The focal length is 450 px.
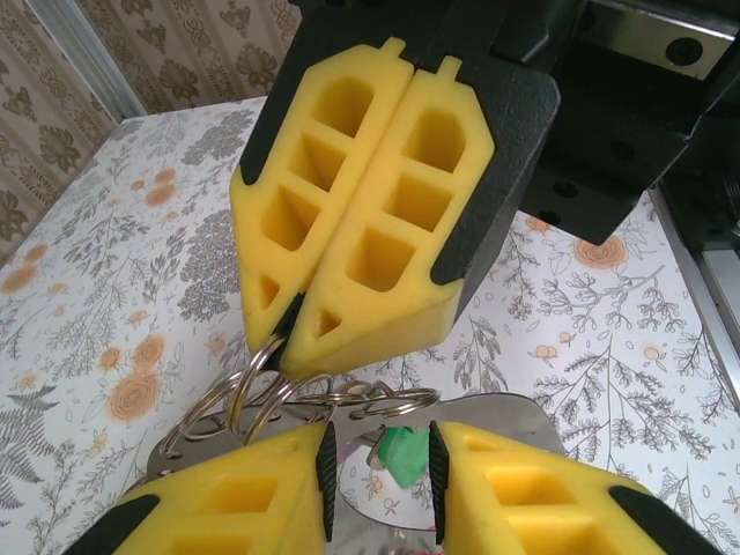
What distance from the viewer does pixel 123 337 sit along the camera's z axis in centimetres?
41.7

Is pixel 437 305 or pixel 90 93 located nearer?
pixel 437 305

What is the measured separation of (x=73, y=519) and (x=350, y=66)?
0.37 m

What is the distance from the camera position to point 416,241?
79 mm

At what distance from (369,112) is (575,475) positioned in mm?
69

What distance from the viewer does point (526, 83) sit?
0.248 ft

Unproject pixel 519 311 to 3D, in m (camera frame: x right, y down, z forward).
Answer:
(0.111, 0.025, 0.343)

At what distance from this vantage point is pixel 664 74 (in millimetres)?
91

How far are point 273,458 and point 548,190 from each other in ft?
0.31

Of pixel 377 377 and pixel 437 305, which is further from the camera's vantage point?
pixel 377 377

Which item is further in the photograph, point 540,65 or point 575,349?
point 575,349

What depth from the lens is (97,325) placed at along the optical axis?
43.3 cm

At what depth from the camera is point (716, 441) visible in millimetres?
259

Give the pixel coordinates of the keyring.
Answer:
(302, 402)

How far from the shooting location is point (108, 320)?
0.43 metres

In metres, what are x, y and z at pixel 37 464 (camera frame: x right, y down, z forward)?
(-0.263, 0.145, 0.348)

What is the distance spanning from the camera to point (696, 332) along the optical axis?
0.30m

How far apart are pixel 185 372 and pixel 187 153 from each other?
0.36m
